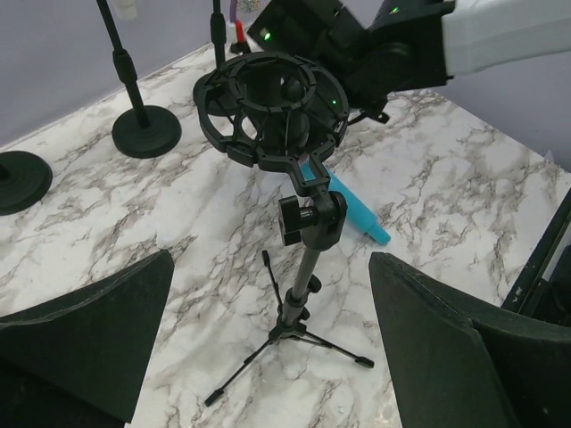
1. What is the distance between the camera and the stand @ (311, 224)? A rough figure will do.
It's about 7in away.
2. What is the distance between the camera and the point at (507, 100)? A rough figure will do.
It's about 26in away.
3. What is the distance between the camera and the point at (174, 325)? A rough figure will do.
It's about 17in away.
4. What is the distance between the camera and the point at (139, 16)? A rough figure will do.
It's about 23in away.
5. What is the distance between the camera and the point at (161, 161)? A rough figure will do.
It's about 22in away.
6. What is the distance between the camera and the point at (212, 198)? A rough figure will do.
It's about 21in away.
